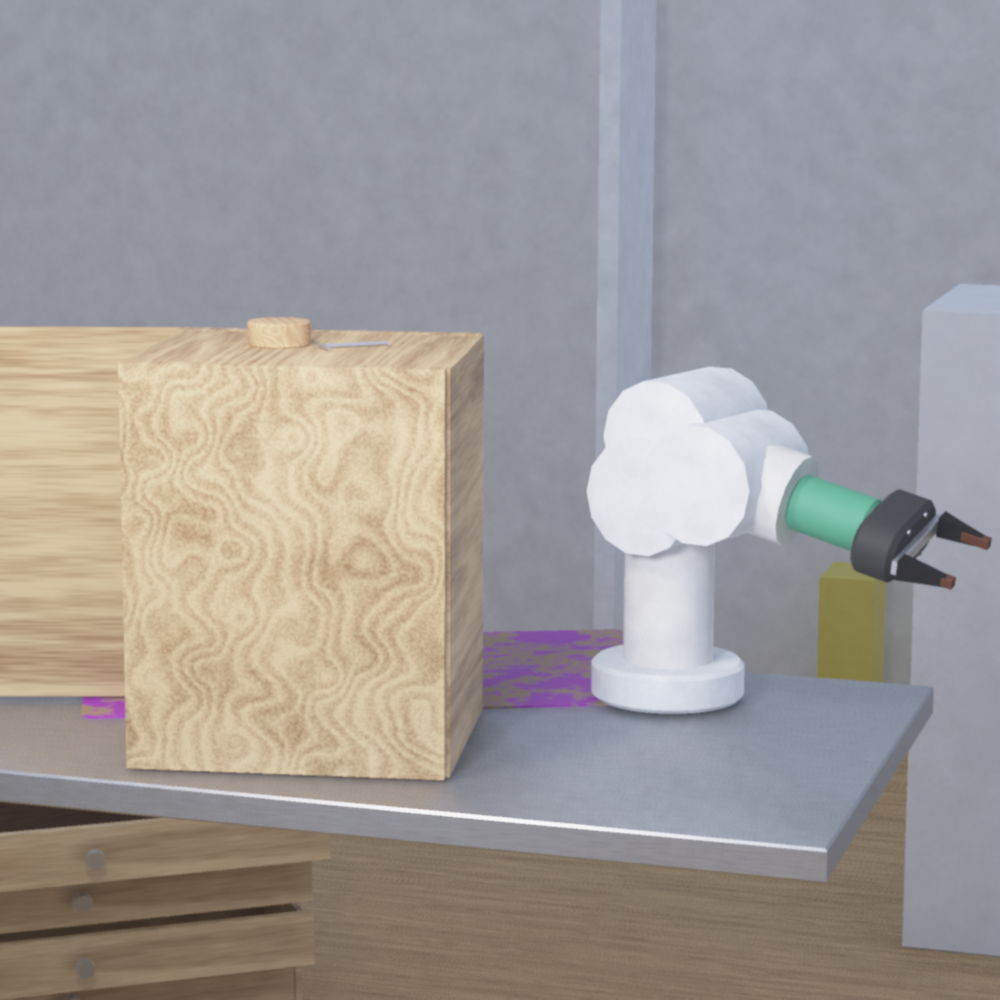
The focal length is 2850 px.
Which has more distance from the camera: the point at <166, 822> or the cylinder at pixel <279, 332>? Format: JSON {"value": "point at <166, 822>"}
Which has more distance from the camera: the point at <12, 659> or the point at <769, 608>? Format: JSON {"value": "point at <769, 608>"}
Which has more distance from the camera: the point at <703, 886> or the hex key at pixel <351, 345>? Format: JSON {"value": "point at <703, 886>"}
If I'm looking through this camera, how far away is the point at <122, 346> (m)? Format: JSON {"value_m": 2.6}
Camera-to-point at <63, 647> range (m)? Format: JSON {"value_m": 2.6}
